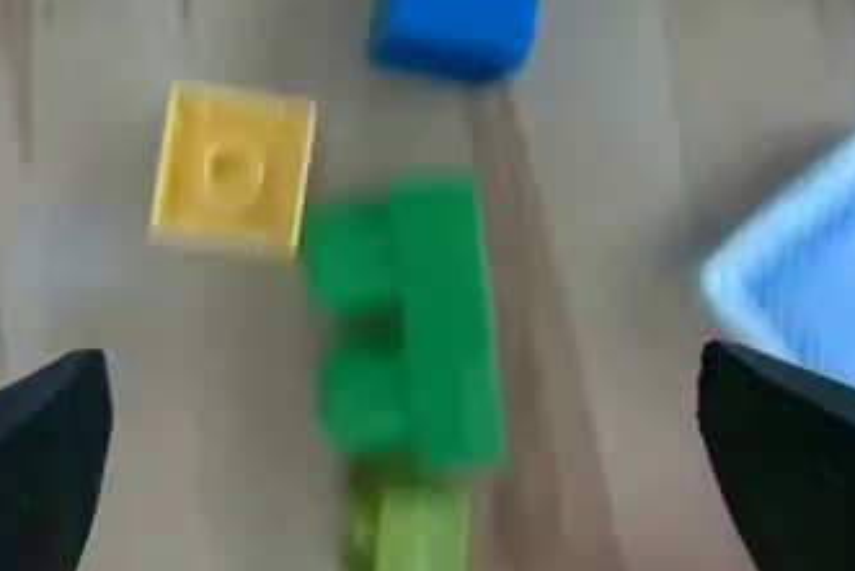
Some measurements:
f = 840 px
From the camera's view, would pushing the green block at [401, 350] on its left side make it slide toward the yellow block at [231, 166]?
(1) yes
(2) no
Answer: 2
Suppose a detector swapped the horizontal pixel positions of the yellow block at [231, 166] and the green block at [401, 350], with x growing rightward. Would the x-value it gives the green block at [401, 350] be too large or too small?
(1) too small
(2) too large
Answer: 1
